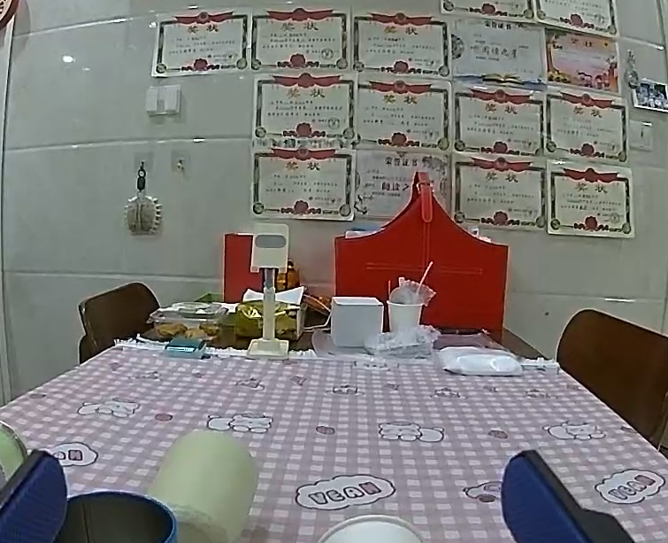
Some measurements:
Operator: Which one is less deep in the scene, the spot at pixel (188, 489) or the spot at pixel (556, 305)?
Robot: The spot at pixel (188, 489).
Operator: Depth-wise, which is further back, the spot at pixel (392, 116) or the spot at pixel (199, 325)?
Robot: The spot at pixel (392, 116).
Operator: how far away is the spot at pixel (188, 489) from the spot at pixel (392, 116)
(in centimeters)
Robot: 126 centimetres.
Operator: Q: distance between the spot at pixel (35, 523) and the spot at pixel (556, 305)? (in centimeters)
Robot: 154 centimetres.
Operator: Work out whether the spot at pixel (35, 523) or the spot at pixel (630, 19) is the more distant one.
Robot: The spot at pixel (630, 19).
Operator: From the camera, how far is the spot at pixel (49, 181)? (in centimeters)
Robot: 150 centimetres.
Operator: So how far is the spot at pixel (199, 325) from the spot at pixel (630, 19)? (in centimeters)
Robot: 151 centimetres.
